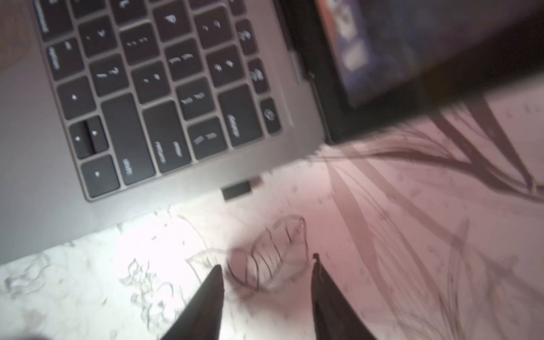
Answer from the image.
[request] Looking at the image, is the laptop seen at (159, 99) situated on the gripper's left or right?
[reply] I'd say left.
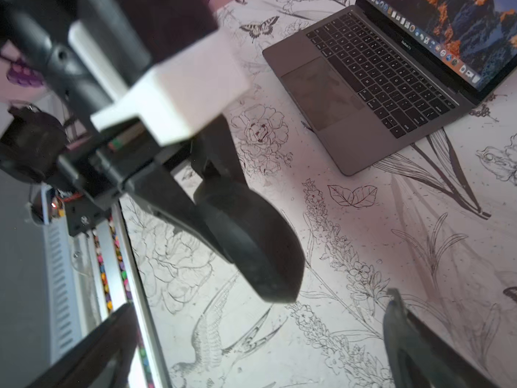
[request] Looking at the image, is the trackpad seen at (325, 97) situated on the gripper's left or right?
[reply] I'd say right.
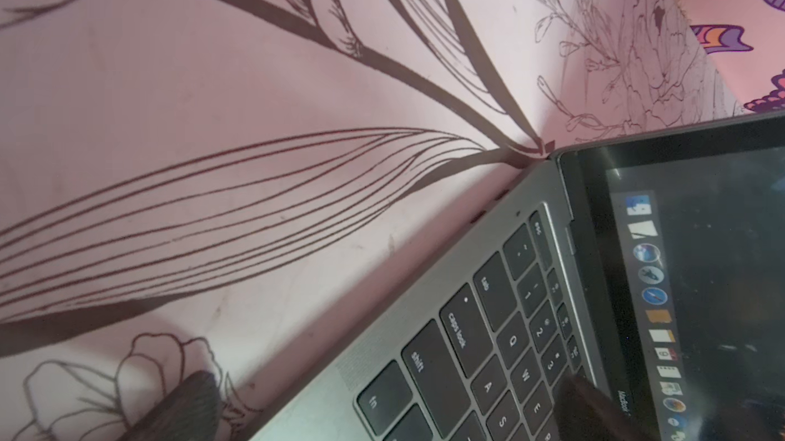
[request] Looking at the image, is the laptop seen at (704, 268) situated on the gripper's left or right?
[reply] I'd say right.
